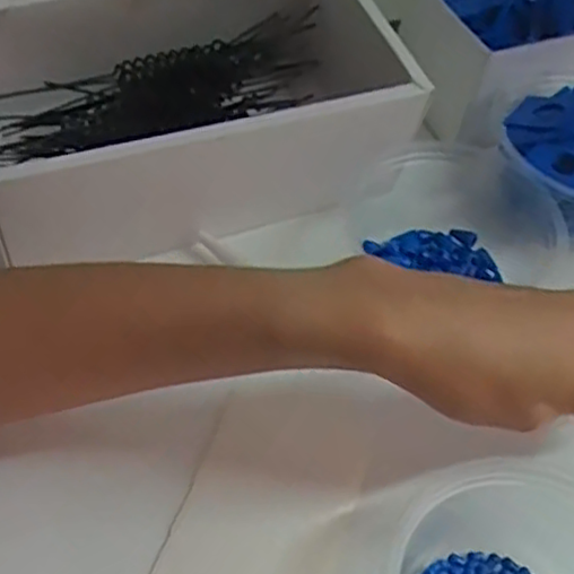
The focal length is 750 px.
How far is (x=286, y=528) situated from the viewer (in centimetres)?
34.5

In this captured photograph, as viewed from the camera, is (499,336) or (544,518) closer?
(499,336)

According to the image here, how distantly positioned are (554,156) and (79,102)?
27.3cm

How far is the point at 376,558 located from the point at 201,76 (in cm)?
30.0

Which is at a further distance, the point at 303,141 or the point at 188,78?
the point at 188,78

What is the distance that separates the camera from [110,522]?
34.2 cm

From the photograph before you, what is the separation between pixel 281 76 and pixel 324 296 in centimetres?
25.6

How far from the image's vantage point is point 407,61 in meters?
0.417

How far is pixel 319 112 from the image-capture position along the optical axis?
39.4cm

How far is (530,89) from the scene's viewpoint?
463 millimetres

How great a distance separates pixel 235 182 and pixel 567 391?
21.1 cm

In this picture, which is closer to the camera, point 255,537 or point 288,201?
point 255,537

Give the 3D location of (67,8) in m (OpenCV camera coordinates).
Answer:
(-0.119, -0.151, 0.411)

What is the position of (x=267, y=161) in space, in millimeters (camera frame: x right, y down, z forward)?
(-11, -67, 404)

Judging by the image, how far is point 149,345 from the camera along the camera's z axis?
0.282m

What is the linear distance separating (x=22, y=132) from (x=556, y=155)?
303mm

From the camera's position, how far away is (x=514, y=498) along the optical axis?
1.167ft

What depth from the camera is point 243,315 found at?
0.251 m

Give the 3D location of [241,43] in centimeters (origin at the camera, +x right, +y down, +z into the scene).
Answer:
(-2.8, -14.9, 46.9)

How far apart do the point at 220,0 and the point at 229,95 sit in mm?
55

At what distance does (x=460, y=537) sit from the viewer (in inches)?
13.72

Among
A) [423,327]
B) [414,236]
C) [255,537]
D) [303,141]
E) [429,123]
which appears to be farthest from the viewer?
[429,123]

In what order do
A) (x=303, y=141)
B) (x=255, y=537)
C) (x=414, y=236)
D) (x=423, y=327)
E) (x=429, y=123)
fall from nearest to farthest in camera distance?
(x=423, y=327) → (x=255, y=537) → (x=303, y=141) → (x=414, y=236) → (x=429, y=123)
